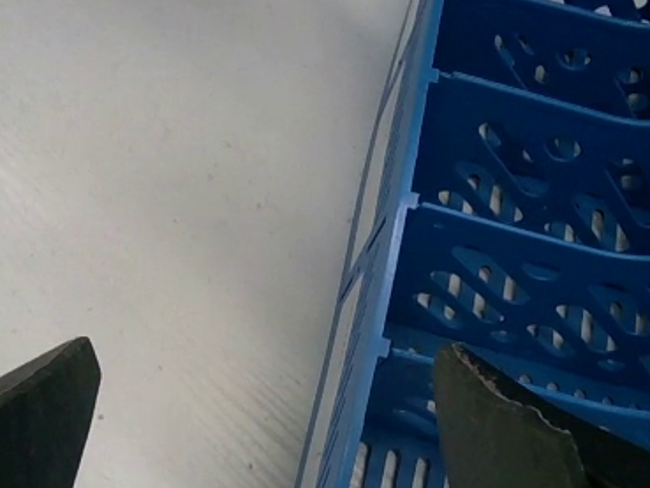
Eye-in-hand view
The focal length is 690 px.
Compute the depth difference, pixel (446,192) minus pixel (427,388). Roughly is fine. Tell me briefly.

9 centimeters behind.

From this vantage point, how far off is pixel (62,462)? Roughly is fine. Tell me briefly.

Roughly 12 centimeters from the viewpoint.

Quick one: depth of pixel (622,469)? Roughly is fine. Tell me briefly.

About 8 centimeters from the camera.

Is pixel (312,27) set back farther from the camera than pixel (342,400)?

Yes.

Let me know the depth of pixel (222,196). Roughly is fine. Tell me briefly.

Roughly 36 centimeters from the viewpoint.

